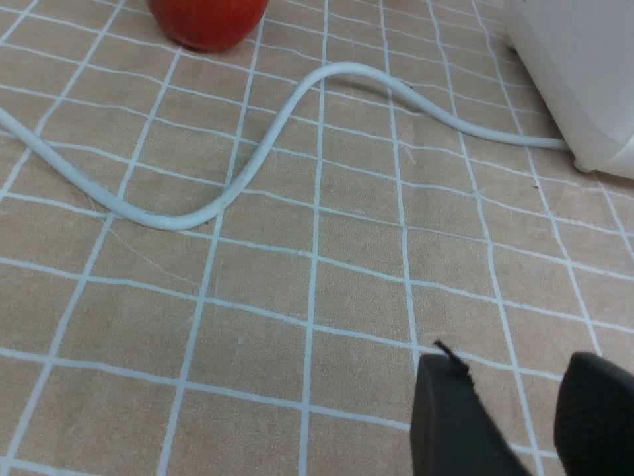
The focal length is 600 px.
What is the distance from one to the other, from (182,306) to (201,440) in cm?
5.5

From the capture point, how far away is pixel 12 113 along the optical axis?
271 millimetres

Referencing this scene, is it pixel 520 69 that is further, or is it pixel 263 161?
pixel 520 69

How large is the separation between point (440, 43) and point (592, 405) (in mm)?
426

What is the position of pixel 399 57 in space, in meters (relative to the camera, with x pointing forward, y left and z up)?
(0.451, -0.061, 0.134)

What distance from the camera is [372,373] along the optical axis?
24.0 centimetres

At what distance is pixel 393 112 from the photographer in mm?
393

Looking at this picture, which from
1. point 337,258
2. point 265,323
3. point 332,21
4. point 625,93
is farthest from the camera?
point 332,21

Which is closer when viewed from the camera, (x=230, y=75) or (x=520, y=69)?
(x=230, y=75)

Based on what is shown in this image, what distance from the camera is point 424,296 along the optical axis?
0.926 feet

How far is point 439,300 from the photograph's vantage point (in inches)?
11.16

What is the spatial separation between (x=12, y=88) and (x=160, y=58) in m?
0.089

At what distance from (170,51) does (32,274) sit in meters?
0.186

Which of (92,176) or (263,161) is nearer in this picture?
(92,176)

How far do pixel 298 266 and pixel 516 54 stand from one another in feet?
1.155

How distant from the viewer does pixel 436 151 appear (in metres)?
0.377

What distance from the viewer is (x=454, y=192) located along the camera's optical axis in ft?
1.158

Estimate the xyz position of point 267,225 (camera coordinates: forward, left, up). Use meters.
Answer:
(0.278, 0.023, 0.006)

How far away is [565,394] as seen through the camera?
0.118 m

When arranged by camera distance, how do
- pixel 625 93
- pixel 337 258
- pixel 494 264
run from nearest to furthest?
pixel 337 258, pixel 494 264, pixel 625 93

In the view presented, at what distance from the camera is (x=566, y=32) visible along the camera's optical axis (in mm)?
433

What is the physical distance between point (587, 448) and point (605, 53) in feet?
1.135

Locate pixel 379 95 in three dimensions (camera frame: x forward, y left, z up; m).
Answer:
(0.400, -0.041, 0.094)
